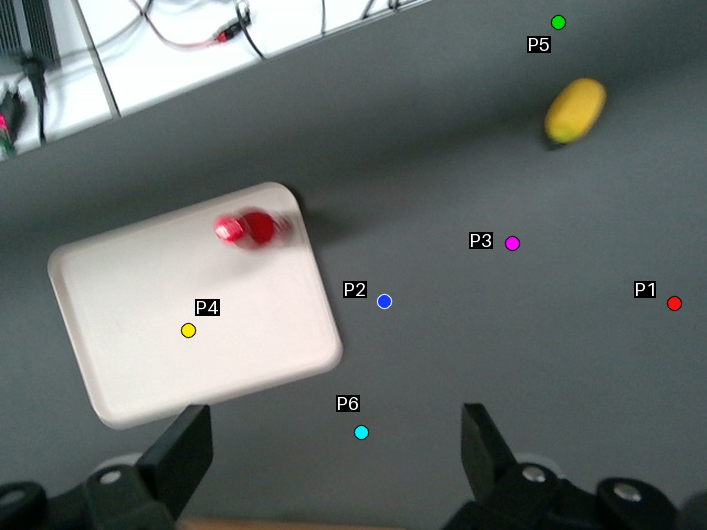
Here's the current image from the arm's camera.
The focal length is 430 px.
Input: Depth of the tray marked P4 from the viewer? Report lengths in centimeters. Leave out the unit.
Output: 60.1
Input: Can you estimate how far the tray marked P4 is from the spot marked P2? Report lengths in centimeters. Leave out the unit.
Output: 28.1
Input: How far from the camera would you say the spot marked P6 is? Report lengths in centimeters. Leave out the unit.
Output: 60.4
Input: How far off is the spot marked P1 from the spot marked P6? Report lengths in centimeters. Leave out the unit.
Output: 46.9
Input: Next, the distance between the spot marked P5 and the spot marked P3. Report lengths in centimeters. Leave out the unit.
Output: 30.0
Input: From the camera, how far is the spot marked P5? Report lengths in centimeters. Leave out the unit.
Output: 56.1
